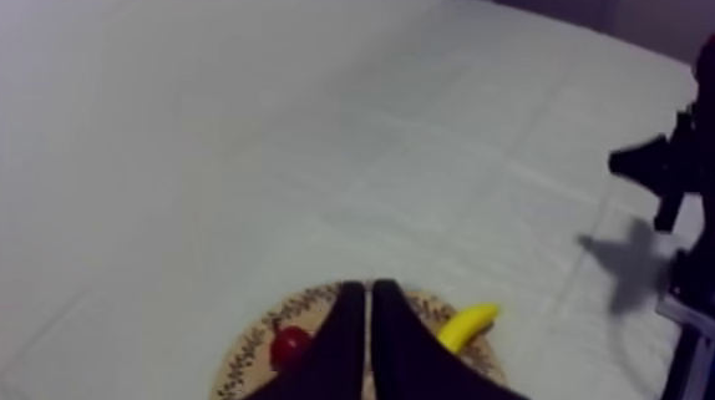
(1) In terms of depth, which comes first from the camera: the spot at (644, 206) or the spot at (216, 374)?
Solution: the spot at (216, 374)
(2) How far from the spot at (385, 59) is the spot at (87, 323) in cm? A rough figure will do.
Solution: about 81 cm
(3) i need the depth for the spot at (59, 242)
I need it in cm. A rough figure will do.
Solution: about 60 cm
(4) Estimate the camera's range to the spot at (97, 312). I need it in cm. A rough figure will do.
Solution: about 64 cm
